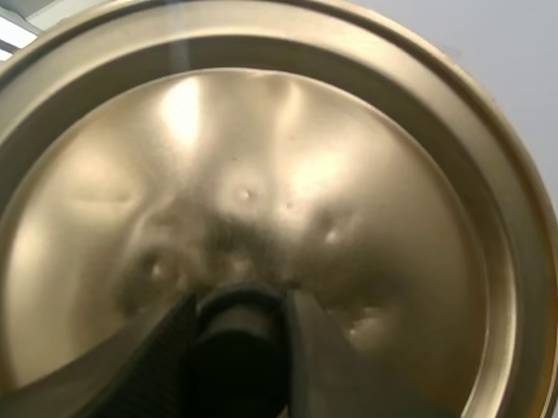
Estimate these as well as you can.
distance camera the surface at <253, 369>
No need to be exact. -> Approx. 11 centimeters
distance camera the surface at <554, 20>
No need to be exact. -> Approx. 40 centimeters
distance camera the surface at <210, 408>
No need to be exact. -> Approx. 11 centimeters
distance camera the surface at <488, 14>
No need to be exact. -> Approx. 41 centimeters
